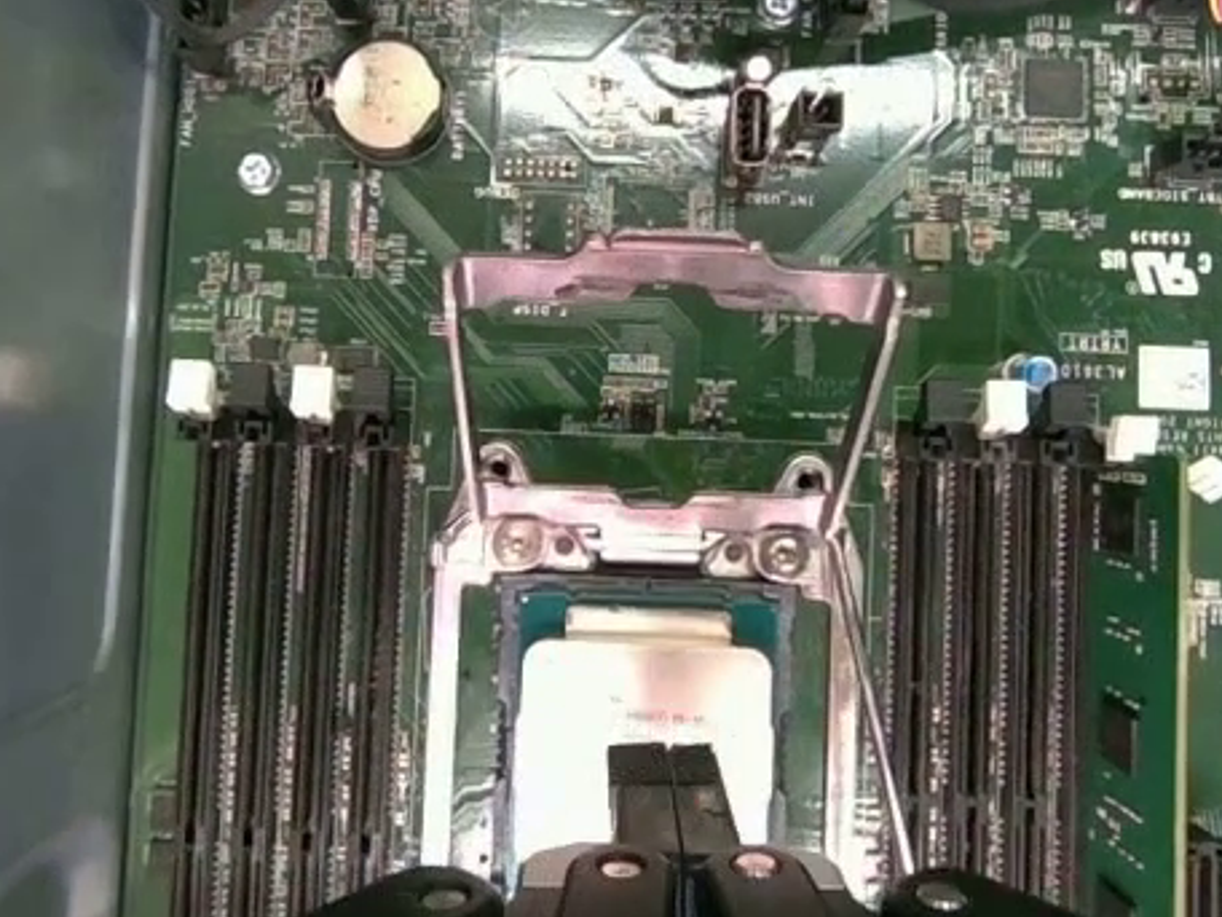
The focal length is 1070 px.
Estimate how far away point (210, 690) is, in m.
0.186
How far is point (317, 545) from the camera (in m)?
0.187
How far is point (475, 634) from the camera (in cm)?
18.7
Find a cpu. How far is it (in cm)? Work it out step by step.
Pixel: (636, 695)
Opposite edges: (513, 733), (773, 733)
Span in pixels = 773 − 513 = 260 px
Actual span ≈ 4.4 cm
Depth = focal length × actual span / span in pixels = 1070 × 4.4 / 260 = 18.1 cm
